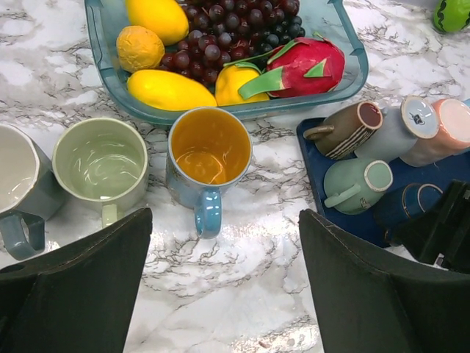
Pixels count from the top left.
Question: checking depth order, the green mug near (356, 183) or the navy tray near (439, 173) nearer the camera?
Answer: the green mug

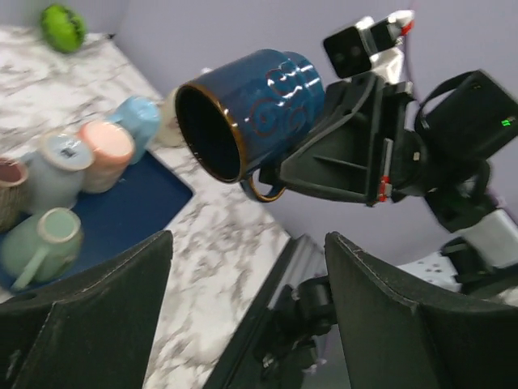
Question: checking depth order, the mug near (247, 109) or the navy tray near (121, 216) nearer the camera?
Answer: the mug

